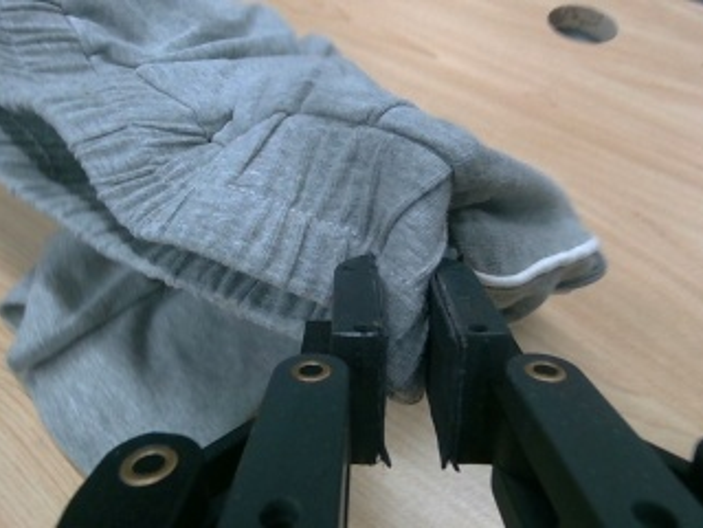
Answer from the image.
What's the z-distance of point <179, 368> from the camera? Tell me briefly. Close to 18.6 centimeters.
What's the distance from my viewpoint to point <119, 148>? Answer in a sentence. The depth is 14.4 centimeters.
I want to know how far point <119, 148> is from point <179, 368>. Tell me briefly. Straight line: 8.7 centimeters.
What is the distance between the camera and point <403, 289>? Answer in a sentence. I'd say 10.0 centimeters.
